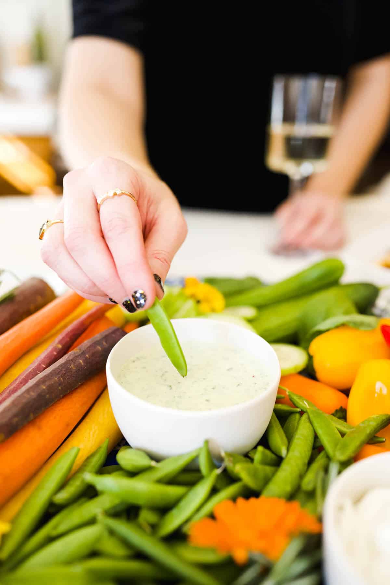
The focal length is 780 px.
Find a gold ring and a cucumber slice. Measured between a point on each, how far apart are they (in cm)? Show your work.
Gold ring: pixel (113, 195), depth ≈ 45.0 cm
Cucumber slice: pixel (291, 357), depth ≈ 52.1 cm
Offset in the image plane ≈ 14.9 cm
Depth offset = 52.1 - 45.0 = 7.1 cm
Total distance = √(offset in the image plane² + depth offset²) = √(14.9² + 7.1²) = 16.5 cm
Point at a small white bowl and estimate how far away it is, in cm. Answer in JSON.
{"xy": [192, 423], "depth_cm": 40.0}
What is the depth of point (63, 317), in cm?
53.3
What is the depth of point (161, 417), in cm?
40.2
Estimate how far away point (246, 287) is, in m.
0.63
